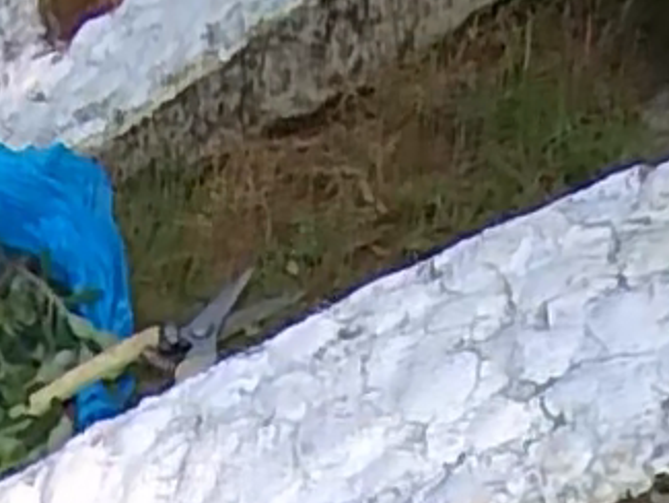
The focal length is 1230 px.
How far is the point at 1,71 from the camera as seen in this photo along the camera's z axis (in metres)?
0.927

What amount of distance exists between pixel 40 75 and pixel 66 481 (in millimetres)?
405

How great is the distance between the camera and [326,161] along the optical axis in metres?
0.806

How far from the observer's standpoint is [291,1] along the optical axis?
2.590 ft

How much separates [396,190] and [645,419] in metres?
0.346

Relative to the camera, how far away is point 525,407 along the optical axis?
1.571 ft

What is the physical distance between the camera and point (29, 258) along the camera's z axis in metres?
0.719

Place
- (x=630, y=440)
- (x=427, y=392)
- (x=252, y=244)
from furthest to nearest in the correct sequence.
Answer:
(x=252, y=244) > (x=427, y=392) > (x=630, y=440)

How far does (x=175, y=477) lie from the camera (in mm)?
538

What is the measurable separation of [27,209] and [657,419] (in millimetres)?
409

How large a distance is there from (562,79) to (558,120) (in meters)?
0.058

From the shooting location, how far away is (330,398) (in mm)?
525

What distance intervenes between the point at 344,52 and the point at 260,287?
17.2 cm

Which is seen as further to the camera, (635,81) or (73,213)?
(635,81)

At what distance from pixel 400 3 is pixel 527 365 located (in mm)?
373

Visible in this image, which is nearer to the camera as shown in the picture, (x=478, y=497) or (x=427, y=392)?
(x=478, y=497)

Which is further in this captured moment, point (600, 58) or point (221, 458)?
point (600, 58)

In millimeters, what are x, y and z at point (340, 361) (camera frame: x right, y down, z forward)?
(3, 48, 539)

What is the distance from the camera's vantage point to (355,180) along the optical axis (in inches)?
31.41

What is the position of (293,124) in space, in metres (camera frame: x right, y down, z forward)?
(-0.028, -0.086, 0.832)

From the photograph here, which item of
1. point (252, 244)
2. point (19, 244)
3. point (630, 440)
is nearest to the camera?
point (630, 440)

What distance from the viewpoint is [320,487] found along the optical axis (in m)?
0.493

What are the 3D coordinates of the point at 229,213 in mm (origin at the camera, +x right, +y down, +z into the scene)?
(-70, -25, 817)
